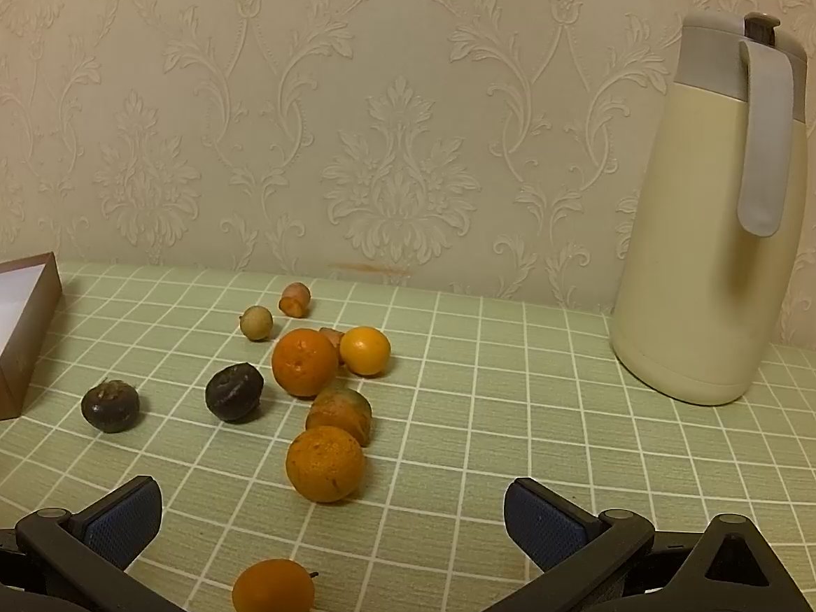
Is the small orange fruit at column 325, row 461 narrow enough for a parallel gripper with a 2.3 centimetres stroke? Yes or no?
no
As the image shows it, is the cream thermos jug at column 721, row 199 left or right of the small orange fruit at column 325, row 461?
right
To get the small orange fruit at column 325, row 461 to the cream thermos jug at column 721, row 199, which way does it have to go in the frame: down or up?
up
